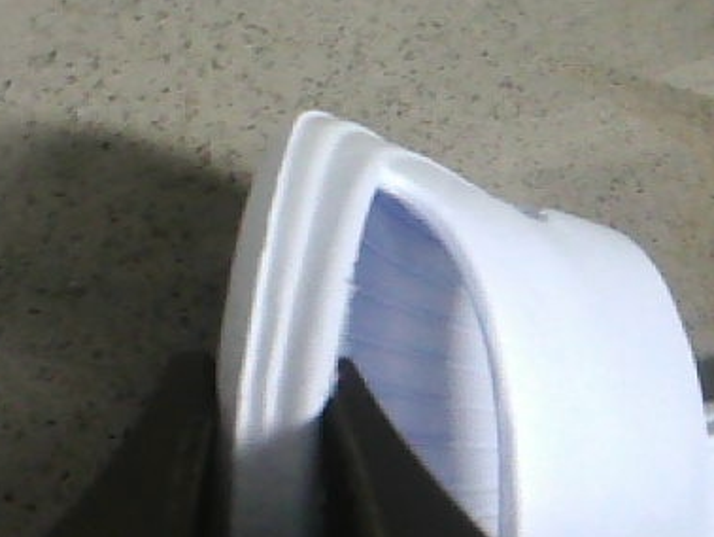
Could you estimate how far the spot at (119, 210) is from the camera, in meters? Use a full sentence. The range from the camera to the spot at (119, 210) is 0.211m.
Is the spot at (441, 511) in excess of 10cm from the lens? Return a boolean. False
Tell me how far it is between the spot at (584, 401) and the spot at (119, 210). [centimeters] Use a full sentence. distance from the spot at (584, 401) to the spot at (119, 210) is roughly 11.2cm
